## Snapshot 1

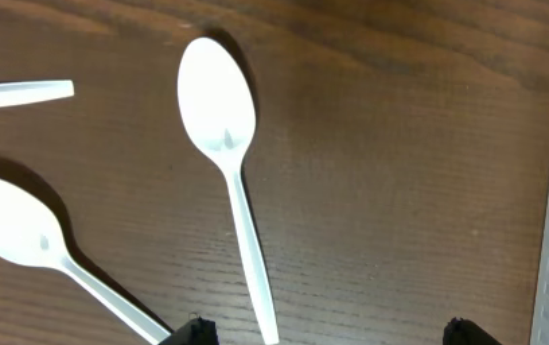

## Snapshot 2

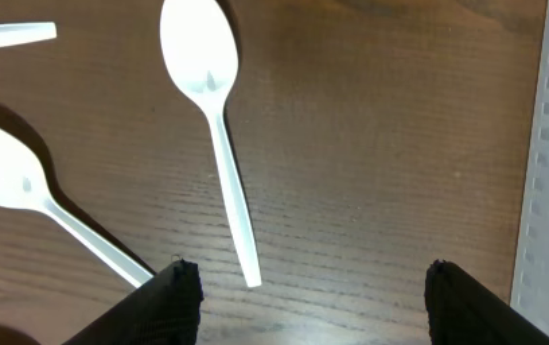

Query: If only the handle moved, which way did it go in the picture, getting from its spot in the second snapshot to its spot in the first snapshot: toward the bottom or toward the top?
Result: toward the bottom
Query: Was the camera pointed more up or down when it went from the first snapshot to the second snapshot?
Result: down
